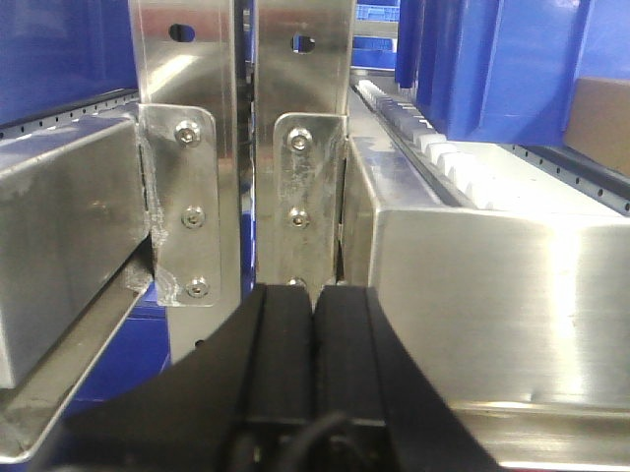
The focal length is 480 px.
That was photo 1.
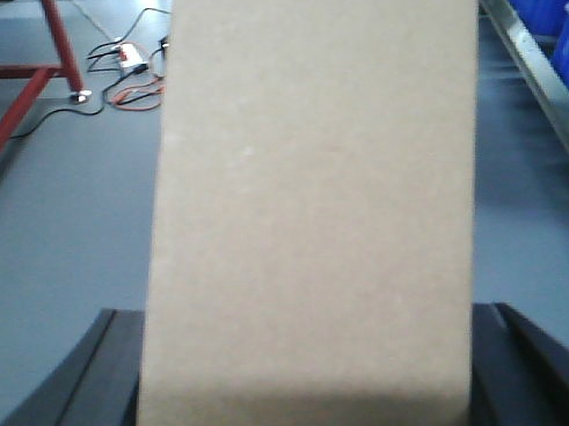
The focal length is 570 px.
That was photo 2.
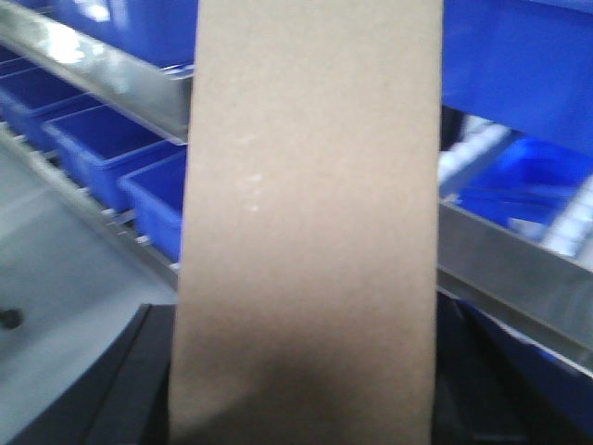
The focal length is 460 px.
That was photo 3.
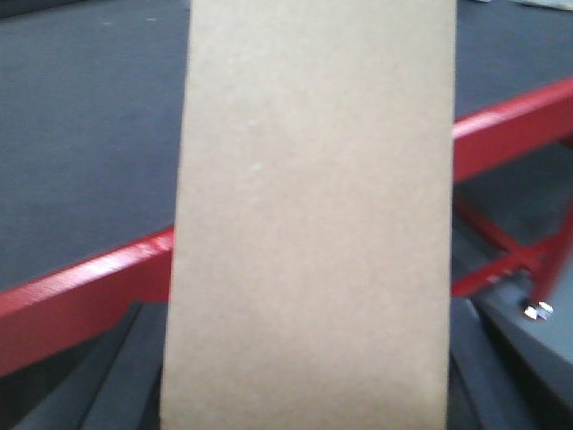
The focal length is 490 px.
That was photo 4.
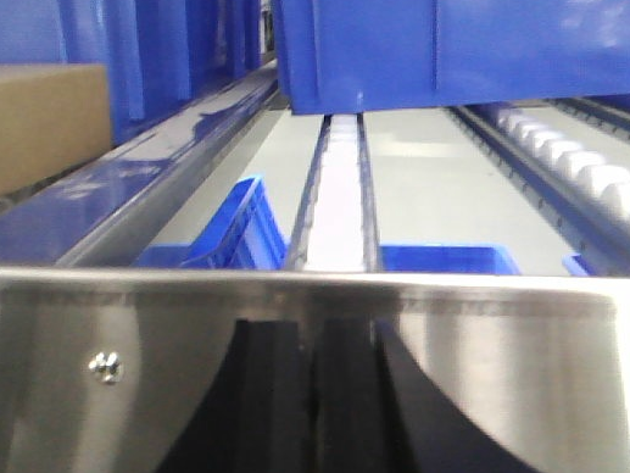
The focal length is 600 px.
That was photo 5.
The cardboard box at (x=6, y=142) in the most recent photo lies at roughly 30.2 centimetres from the camera.
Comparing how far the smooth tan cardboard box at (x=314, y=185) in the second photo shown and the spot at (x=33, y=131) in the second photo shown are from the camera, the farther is the spot at (x=33, y=131) in the second photo shown.
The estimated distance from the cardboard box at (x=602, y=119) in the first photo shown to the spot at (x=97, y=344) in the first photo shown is 37.6 centimetres.
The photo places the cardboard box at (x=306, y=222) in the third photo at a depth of 8.6 centimetres.
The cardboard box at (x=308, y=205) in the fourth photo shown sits 8.4 centimetres from the camera.
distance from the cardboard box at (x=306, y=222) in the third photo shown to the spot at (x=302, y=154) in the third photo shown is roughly 1.3 centimetres
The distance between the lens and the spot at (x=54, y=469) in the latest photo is 15.1 centimetres.
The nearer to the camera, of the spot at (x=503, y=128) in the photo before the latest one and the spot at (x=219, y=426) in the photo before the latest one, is the spot at (x=219, y=426) in the photo before the latest one.
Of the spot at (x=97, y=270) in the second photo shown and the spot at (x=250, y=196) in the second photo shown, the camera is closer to the spot at (x=250, y=196) in the second photo shown.
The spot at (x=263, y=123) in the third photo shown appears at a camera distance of 8.7 centimetres.
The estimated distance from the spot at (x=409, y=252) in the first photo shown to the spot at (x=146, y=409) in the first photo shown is 11.5 centimetres.
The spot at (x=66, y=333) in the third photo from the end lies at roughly 141.0 centimetres from the camera.
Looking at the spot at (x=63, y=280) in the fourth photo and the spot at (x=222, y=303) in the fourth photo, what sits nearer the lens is the spot at (x=222, y=303) in the fourth photo.
